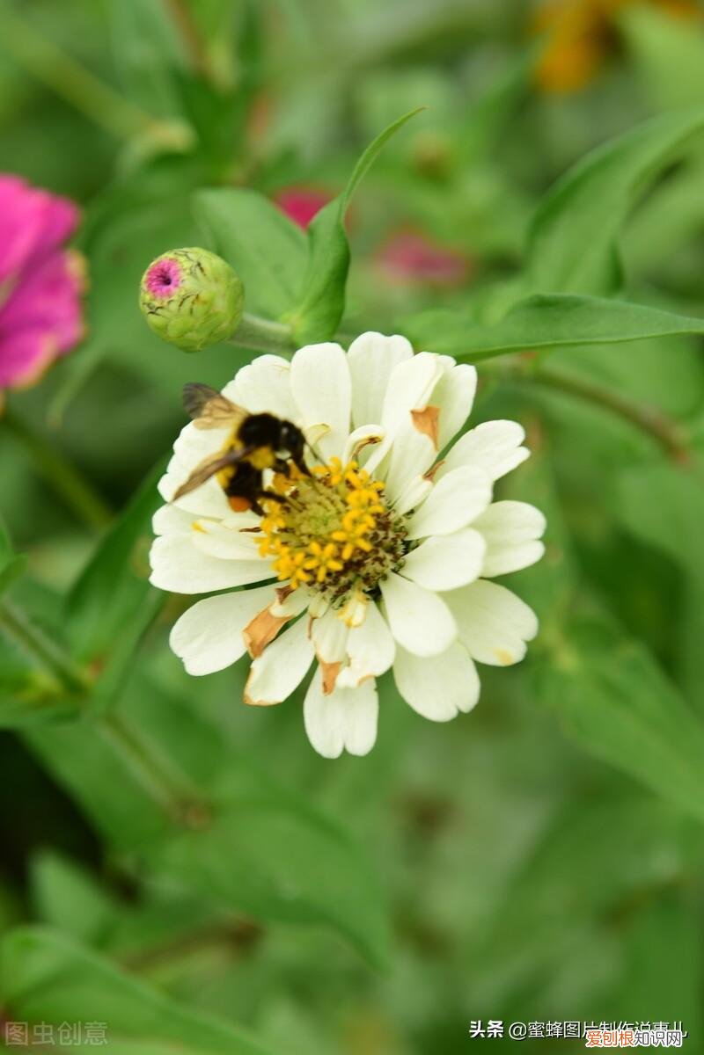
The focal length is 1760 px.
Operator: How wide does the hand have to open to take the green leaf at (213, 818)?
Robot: 0.9 in.
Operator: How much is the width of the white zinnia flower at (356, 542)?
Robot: 1.9 in.
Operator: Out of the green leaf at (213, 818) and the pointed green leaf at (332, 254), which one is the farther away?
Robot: The green leaf.
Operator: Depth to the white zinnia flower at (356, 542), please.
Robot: 8.4 in.
